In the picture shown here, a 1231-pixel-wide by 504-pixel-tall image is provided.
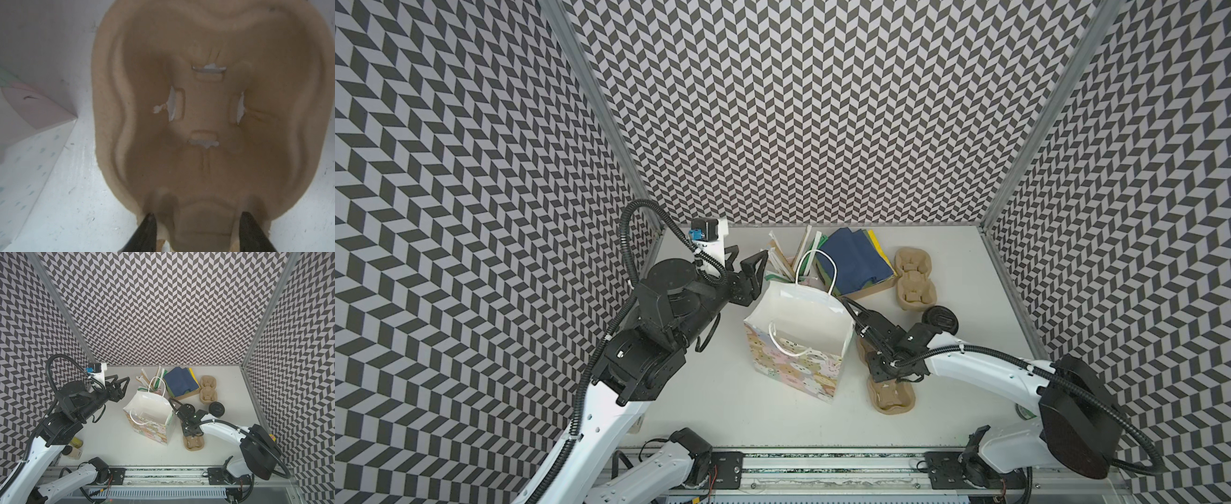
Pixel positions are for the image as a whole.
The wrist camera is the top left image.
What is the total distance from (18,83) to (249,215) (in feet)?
0.486

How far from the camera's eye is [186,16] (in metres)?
0.068

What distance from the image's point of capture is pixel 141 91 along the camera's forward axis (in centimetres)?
8.3

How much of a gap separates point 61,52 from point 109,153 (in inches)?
3.11

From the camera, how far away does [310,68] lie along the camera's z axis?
0.066m

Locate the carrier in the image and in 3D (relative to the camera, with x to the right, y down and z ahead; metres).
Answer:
(210,92), at (0.027, -0.019, 0.107)

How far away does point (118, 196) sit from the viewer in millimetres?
84

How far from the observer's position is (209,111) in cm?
11.0

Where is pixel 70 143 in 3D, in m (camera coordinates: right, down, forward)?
(-0.066, 0.011, 0.130)

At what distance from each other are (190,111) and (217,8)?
5.6cm

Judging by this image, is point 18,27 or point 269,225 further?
point 18,27

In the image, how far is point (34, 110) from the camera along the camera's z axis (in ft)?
0.360

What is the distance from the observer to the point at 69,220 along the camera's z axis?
5.66 inches

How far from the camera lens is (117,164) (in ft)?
0.265

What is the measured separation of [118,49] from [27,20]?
87 millimetres

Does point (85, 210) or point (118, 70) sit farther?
point (85, 210)

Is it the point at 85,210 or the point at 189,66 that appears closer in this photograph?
the point at 189,66

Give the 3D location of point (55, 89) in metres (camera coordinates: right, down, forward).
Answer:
(-0.072, -0.022, 0.123)
